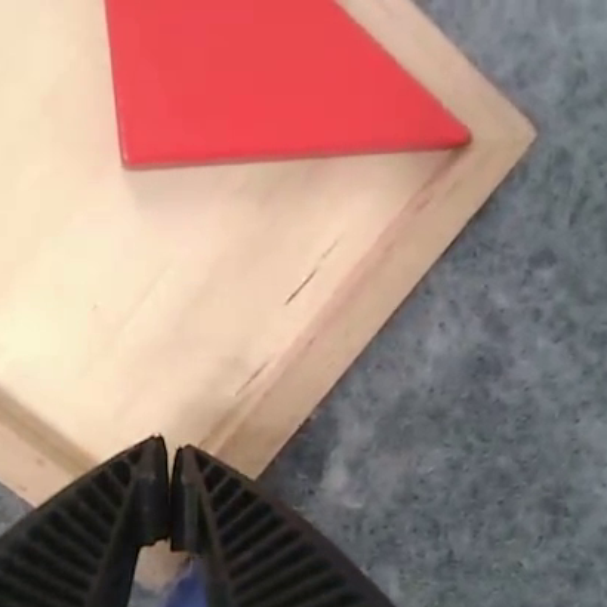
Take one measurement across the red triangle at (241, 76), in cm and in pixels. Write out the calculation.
Actual size ≈ 5.5 cm
Edges: (114, 84), (400, 68)
Size in pixels = √((400 − 114)² + (84 − 68)²) = 286 px
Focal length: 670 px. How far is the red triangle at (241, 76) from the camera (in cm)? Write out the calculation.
Distance = focal length × actual size ÷ size in pixels = 670 × 5.5 ÷ 286 = 12.9 cm
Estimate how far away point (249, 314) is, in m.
0.140
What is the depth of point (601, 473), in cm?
15.6
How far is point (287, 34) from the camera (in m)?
0.126
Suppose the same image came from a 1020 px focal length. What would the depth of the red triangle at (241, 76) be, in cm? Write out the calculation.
Distance = focal length × actual size ÷ size in pixels = 1020 × 5.5 ÷ 286 = 19.6 cm
